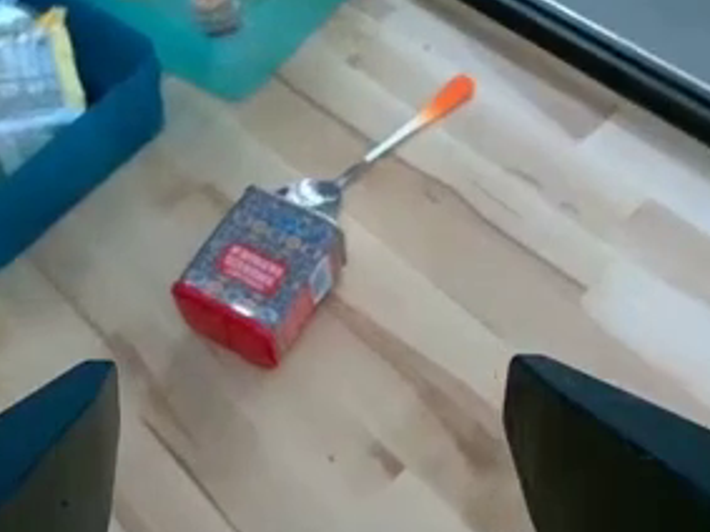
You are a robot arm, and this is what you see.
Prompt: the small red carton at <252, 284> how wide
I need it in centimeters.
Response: 6.8 cm.

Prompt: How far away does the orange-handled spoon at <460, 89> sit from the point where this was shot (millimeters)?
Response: 545 mm.

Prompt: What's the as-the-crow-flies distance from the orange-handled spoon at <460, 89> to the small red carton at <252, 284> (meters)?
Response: 0.215 m.

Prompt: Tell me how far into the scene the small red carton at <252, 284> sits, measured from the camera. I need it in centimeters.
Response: 44.2 cm.

